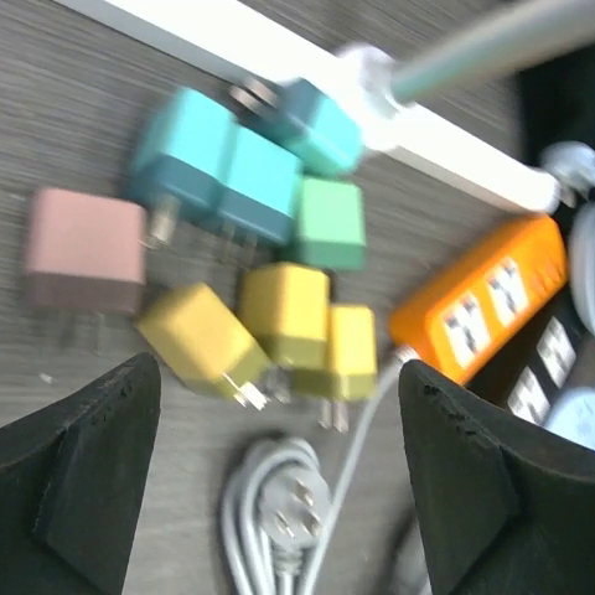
### Which edge of the round blue socket hub, left or right as the camera sees it, should a person grab to hold it at the end nearest the gripper?
left

### Which half of the frame is the better place to drop a tool that must not touch the round blue socket hub, right or left?
left

